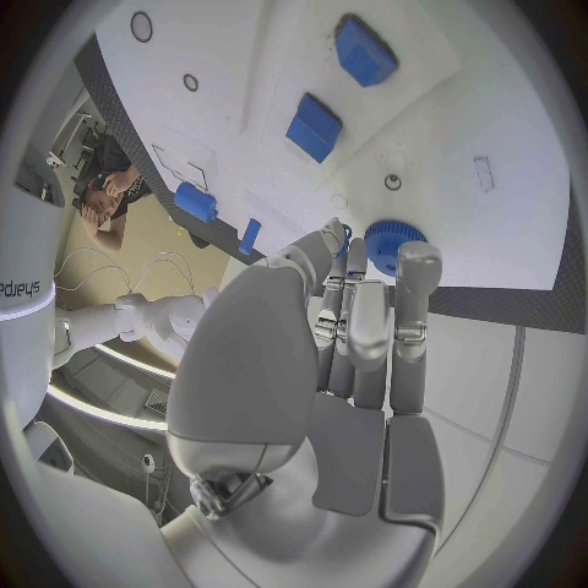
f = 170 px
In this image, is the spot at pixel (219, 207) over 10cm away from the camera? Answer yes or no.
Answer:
yes
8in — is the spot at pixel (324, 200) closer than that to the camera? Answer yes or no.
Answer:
yes
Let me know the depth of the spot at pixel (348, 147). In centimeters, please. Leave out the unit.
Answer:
7
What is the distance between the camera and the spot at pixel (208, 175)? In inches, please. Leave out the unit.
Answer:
6
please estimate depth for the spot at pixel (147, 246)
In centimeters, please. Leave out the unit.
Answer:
146
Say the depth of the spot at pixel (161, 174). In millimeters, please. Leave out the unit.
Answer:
206
